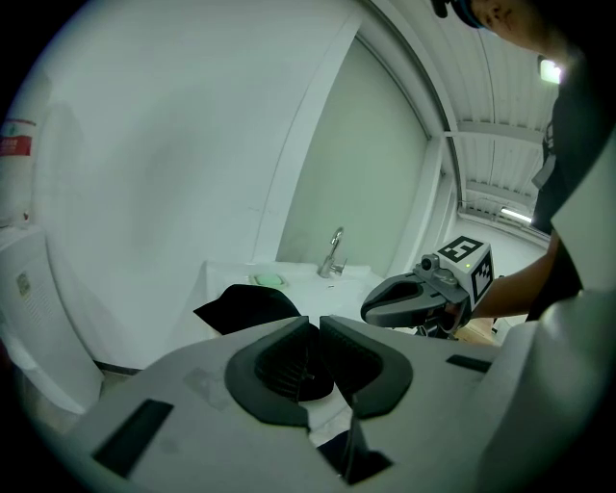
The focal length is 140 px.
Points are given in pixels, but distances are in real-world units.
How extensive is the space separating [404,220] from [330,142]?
1281 mm

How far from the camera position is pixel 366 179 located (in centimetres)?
92.5

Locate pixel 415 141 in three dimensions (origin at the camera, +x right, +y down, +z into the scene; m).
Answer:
(1.161, -1.151, 1.179)

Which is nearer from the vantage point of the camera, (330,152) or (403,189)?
(330,152)

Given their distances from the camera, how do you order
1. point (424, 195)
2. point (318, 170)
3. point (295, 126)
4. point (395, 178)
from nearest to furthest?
1. point (295, 126)
2. point (318, 170)
3. point (395, 178)
4. point (424, 195)

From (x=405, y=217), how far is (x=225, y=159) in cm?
174.9

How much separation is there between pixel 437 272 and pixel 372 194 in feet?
3.262

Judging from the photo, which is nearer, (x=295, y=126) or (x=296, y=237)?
(x=295, y=126)

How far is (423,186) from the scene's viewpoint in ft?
4.713

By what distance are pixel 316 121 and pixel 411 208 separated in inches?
62.56

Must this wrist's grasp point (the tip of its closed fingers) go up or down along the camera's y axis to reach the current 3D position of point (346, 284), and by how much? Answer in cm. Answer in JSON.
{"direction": "down", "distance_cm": 15.0}

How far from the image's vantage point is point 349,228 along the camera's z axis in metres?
0.981

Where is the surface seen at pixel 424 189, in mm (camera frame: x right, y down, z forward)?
(1395, -685, 1423)

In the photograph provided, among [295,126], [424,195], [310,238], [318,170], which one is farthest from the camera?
[424,195]

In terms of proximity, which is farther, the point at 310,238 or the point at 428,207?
the point at 428,207

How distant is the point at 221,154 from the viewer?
1.181 ft

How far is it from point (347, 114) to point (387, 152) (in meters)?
0.494

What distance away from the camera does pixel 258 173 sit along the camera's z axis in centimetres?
44.1

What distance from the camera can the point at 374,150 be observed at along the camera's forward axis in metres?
0.888

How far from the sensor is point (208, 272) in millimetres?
418

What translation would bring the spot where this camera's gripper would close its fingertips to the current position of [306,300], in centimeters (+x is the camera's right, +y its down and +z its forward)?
(-2.0, 17.6, 47.0)

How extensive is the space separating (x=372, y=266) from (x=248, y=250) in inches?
47.70

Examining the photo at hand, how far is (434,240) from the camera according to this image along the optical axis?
2076 millimetres

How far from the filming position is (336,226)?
903mm

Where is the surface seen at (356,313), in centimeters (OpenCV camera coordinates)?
(24.3, 35.1, 69.3)

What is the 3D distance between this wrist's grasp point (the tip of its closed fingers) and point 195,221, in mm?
470

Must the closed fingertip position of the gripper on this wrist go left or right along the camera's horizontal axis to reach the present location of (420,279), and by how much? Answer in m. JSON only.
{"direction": "right", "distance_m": 0.155}
